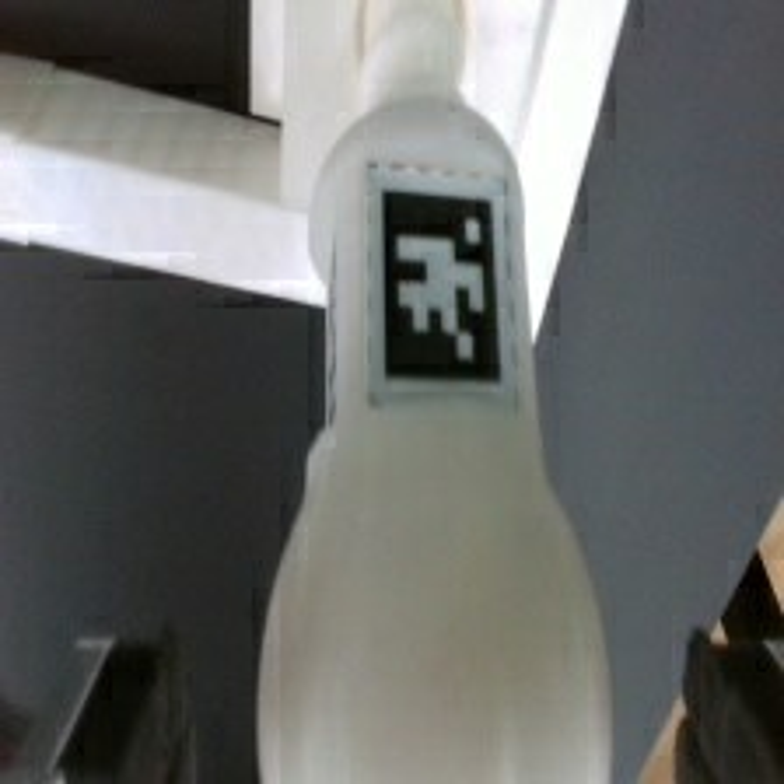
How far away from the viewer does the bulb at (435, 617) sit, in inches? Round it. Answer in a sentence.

Measured from the camera, the bulb at (435, 617) is 3 in away.

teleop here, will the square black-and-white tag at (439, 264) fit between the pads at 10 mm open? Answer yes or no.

No.

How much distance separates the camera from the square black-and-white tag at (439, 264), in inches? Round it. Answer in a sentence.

The distance between the lens and the square black-and-white tag at (439, 264) is 4 in.

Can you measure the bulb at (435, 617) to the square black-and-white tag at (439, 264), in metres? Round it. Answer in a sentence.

A string stretched from the bulb at (435, 617) to the square black-and-white tag at (439, 264) would measure 0.04 m.

